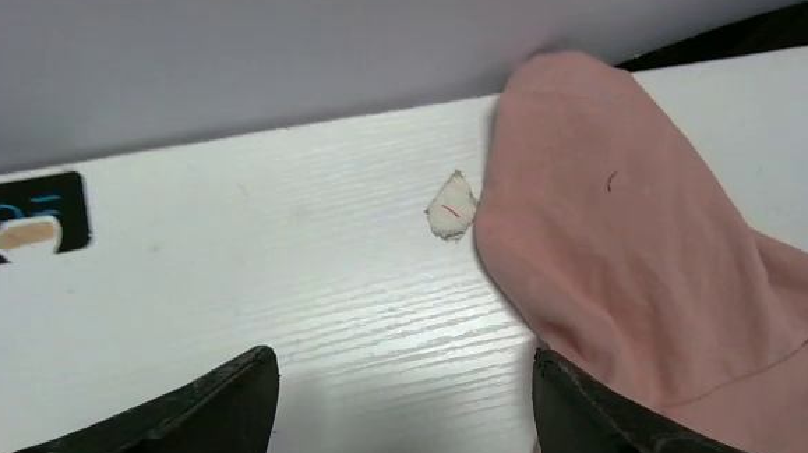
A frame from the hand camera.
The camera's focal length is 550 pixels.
> If the arm reached for the image centre instead of the pink cloth at [741, 335], which way would it be off from the pink cloth at [741, 335], right or left?
left
> In the camera image, is it false that the small white scrap at [450, 211] isn't on the small black label at [16, 202]'s right?
yes
> Suppose the picture is rotated 180 degrees. Which side of the gripper would the small black label at [16, 202] then be on, left or right?
right
